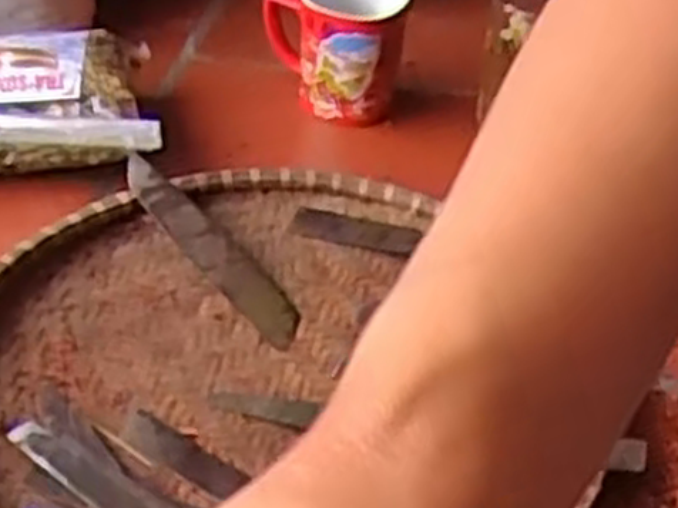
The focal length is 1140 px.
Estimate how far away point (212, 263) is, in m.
0.670
